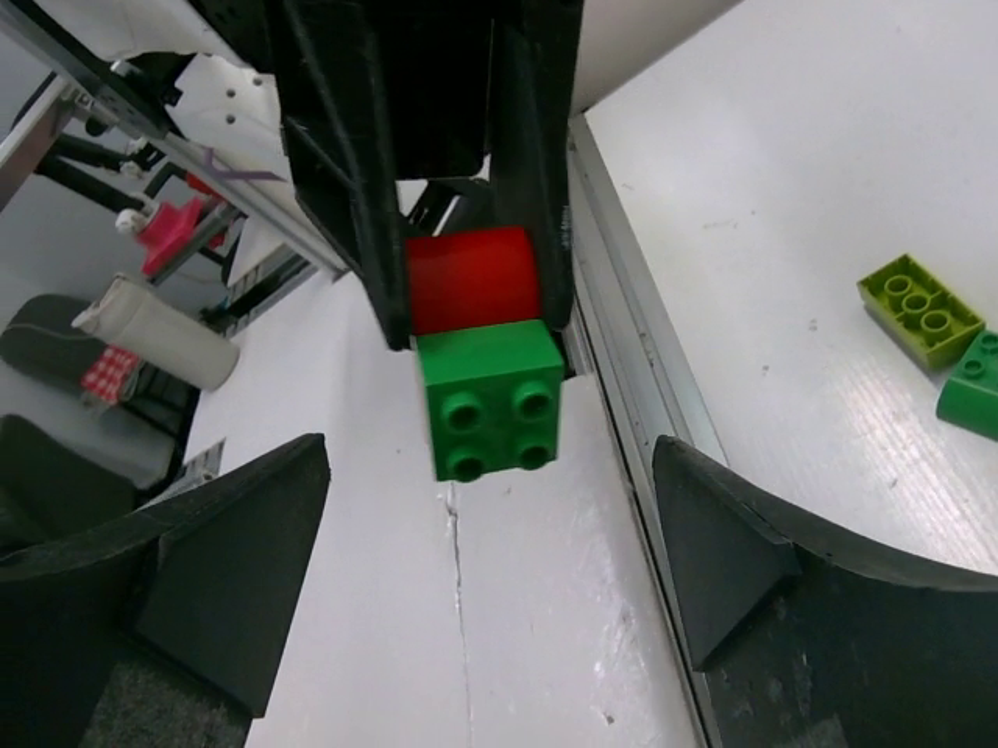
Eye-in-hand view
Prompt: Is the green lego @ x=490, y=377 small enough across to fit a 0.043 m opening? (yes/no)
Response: Yes.

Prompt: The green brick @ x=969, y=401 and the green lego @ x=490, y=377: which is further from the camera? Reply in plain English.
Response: Looks like the green brick.

